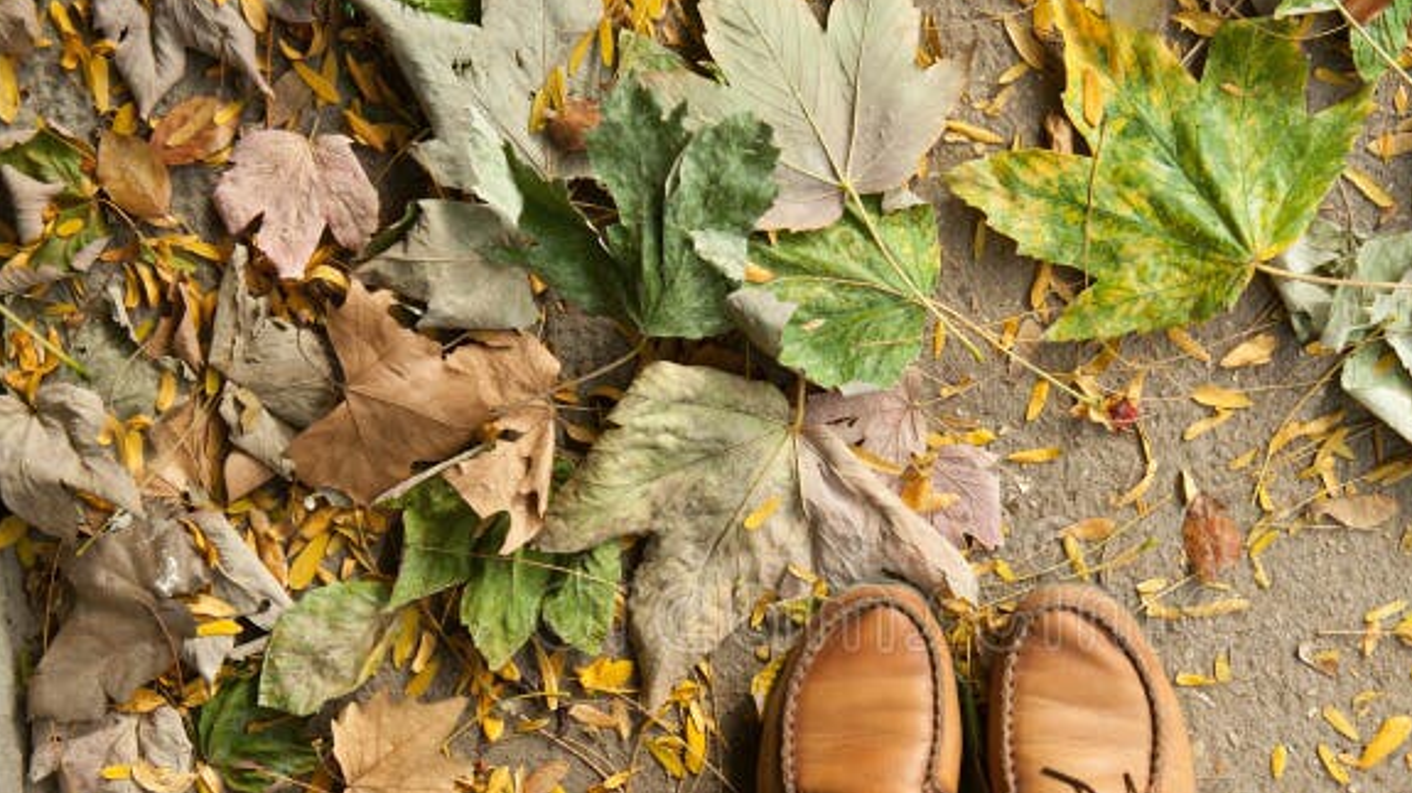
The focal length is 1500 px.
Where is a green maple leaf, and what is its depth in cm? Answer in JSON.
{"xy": [1165, 175], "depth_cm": 74.2}
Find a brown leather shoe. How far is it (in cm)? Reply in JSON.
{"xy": [863, 774], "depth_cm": 78.8}
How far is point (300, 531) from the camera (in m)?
0.768
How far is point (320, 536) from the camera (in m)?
0.769
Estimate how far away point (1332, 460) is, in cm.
79.8
